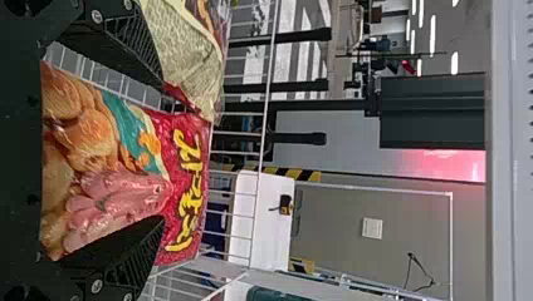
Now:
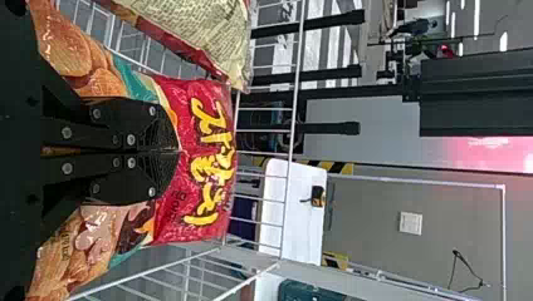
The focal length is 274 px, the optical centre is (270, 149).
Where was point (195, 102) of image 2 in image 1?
[177, 133]
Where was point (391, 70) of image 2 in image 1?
[357, 81]
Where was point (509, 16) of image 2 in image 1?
[459, 38]
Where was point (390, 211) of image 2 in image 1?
[353, 217]
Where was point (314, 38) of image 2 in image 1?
[285, 48]
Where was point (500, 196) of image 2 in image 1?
[448, 202]
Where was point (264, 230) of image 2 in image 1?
[234, 242]
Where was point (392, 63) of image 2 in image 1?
[359, 74]
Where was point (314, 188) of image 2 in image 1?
[283, 197]
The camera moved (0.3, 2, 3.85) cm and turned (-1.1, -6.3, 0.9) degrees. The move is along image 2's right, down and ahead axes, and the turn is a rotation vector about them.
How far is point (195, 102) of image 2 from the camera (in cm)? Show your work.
Match in image 1: (177, 133)
Lens distortion: small
Without the rotation = (177, 133) rotated by (1.1, 6.3, -0.9) degrees = (209, 129)
Shift in y = 129 - 102 = 27 px
Pixels from centre = 129 - 149 = -20 px
Depth = (focal length · move down - pixels from centre · move ahead) / shift = (274 · 2 - (-20) · 3.85) / 27 = (548 - (-77)) / 27 = 625 / 27 = 23.1 cm
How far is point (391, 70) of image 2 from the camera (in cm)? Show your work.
Match in image 1: (357, 81)
Lens distortion: small
Without the rotation = (357, 81) rotated by (1.1, 6.3, -0.9) degrees = (391, 71)
Shift in y = 71 - 70 = 1 px, too small to triangulate
Estimated depth ≈ 812.1 cm
